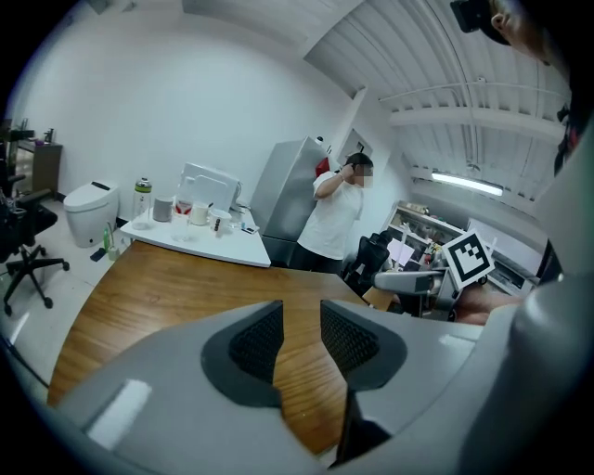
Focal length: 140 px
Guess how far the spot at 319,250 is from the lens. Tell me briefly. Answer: Maybe 1070mm.
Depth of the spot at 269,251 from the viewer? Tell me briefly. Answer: The depth is 1190mm.
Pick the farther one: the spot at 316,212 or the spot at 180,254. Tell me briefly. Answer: It would be the spot at 316,212.
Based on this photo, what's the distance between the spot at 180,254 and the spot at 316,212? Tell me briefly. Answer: Around 905mm.
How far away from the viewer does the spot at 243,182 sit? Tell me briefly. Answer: Maybe 1316mm.
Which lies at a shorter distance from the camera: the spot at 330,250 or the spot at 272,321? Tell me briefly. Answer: The spot at 272,321, by the look of it.
